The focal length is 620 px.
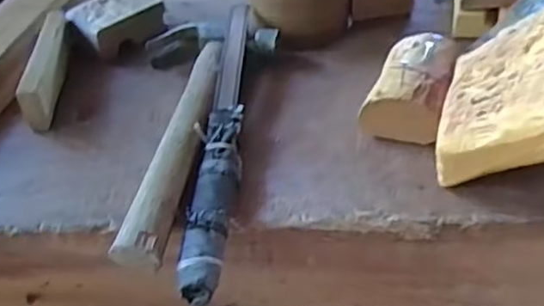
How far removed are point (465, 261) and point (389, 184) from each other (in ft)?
0.25

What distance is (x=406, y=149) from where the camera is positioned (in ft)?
1.56

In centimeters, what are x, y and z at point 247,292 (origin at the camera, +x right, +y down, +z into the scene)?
(-1.9, 10.8, 48.1)

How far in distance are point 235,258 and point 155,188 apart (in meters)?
0.08

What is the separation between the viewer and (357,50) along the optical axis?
0.59 meters

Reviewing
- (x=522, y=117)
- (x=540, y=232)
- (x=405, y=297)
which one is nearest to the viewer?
(x=522, y=117)

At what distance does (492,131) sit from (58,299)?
1.163ft

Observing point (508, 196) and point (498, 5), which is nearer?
point (508, 196)

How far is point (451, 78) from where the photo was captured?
1.585 ft

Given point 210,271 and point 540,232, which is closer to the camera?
point 210,271

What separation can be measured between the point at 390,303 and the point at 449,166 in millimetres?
126

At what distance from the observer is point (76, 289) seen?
497 mm

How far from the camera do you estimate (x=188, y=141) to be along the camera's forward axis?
0.47m

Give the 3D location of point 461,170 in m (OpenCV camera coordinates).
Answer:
(0.124, 0.012, 0.423)

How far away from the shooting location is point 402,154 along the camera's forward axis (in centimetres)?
47.1

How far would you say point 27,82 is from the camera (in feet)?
1.64

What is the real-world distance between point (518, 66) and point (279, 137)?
0.18 m

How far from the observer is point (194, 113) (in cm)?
48.8

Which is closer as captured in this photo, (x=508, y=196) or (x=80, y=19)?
(x=508, y=196)

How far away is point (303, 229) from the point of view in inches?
16.99

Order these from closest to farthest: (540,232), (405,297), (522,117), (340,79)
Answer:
(522,117) → (540,232) → (405,297) → (340,79)

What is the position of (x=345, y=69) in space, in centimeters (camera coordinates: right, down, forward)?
(6.5, -7.6, 57.1)

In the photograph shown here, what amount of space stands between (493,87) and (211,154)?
0.20 meters
